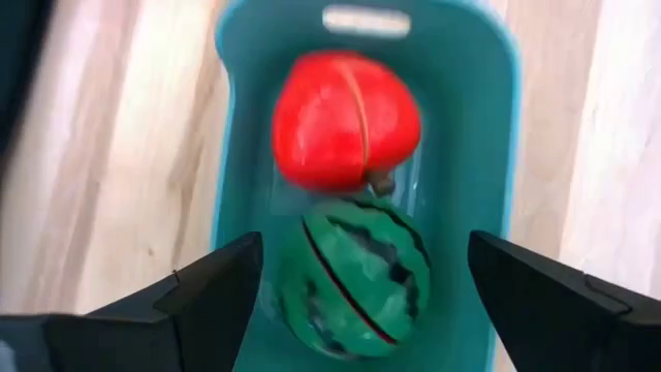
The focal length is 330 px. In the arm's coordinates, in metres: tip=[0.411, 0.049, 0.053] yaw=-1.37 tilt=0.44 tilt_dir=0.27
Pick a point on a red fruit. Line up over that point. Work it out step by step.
Red fruit: pixel (346, 118)
Where the gripper would land: (363, 243)
Gap right in the picture ≈ -0.005 m
Gap up in the picture ≈ 0.042 m
Picture right, in the arm's axes = (cos(yaw), sin(yaw)) = (cos(-1.37), sin(-1.37)) = (0.199, -0.980)
Picture up, in the arm's axes = (-sin(yaw), cos(yaw)) = (0.980, 0.199)
Move = gap right × picture right + gap up × picture up = -0.005 × (0.199, -0.980) + 0.042 × (0.980, 0.199) = (0.040, 0.013) m
Goal = tip + move = (0.411, 0.049) + (0.040, 0.013) = (0.451, 0.062) m
Length of the move = √(0.040² + 0.013²) = 0.042 m
Lined up before the move (within 0.02 m)? 0.042 ≥ 0.02, so no
